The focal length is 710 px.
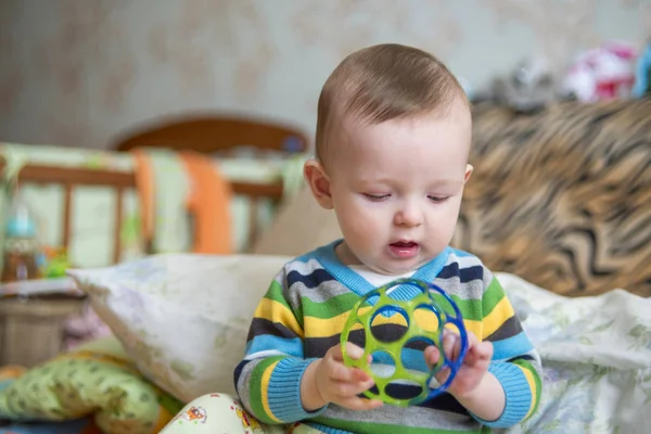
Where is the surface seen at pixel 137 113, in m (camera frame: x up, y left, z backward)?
(0.43, 0.78, -2.96)

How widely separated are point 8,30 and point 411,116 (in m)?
3.26

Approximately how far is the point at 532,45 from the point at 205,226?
1.13 metres

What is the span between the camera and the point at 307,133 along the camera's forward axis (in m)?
2.62

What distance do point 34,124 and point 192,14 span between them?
1.04 metres

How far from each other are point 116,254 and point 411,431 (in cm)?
153

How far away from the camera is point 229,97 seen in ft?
9.00

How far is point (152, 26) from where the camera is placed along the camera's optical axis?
2.89 m

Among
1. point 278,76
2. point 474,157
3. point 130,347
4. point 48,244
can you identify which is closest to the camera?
point 130,347

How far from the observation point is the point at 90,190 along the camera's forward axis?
2033mm

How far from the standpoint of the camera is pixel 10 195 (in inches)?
73.4

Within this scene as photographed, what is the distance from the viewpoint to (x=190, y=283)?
102 centimetres

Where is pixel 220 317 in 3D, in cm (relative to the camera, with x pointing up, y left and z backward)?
(-13, 14, -95)

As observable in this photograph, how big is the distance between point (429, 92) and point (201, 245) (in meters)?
1.50

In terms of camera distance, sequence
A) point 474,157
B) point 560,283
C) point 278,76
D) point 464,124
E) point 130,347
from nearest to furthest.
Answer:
point 464,124 < point 130,347 < point 560,283 < point 474,157 < point 278,76

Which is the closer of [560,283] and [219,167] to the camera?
[560,283]

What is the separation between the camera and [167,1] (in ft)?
9.32

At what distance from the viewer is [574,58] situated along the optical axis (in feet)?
6.67

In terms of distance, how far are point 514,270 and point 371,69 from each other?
25.9 inches

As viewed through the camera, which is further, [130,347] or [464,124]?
[130,347]

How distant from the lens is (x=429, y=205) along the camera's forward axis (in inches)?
26.3

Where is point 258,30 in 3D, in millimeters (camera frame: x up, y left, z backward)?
(693, 248, -2660)
